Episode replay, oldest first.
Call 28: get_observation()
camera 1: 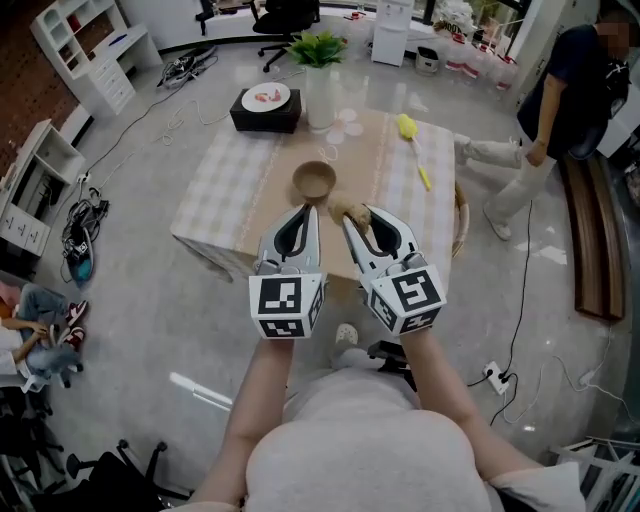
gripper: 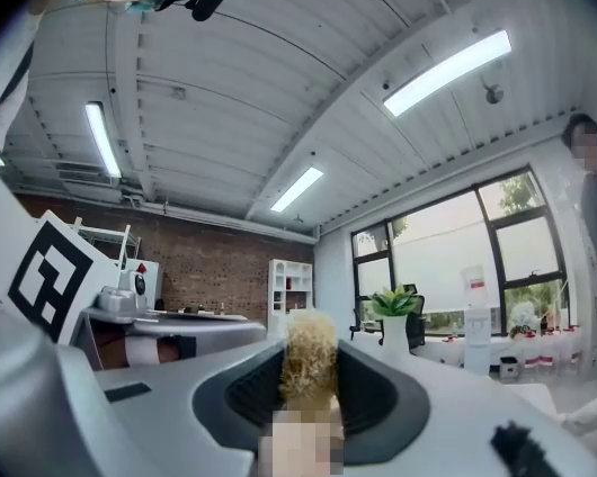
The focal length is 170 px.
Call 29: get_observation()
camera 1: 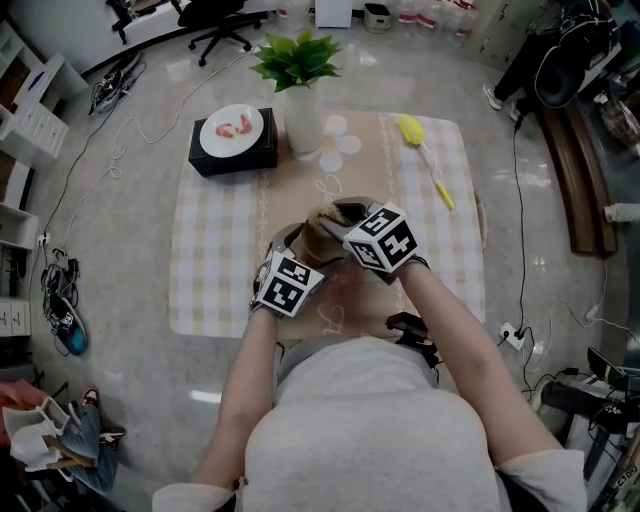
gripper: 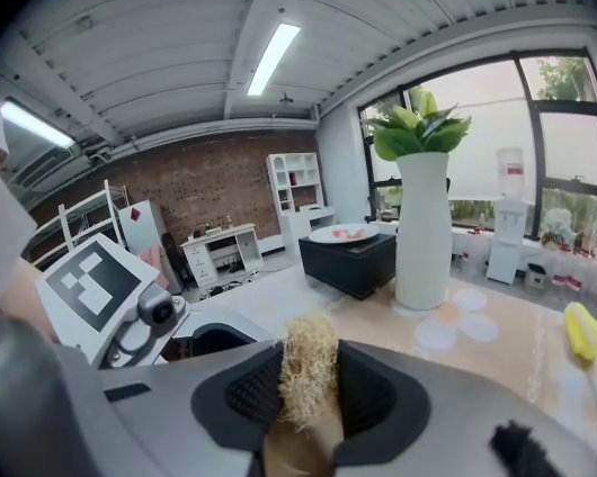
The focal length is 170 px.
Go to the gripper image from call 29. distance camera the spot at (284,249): 379 centimetres
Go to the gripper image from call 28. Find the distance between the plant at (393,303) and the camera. 46 centimetres
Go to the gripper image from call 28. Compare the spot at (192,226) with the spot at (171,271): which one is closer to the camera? The spot at (171,271)
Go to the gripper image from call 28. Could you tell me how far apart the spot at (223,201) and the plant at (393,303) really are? 349 centimetres
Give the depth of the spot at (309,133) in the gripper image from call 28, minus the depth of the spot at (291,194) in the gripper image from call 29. -173 centimetres
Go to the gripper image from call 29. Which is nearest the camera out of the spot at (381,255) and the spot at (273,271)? The spot at (381,255)
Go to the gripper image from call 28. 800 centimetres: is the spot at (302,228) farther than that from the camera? No
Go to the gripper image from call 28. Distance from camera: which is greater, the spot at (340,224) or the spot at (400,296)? The spot at (340,224)
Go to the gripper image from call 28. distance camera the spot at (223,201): 330 centimetres
